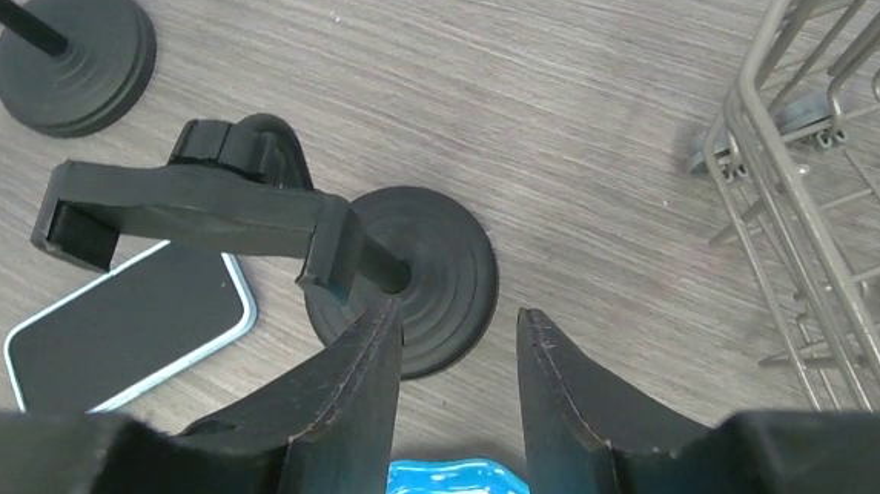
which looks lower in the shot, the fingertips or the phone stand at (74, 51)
the fingertips

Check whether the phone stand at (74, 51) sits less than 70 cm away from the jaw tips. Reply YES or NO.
YES

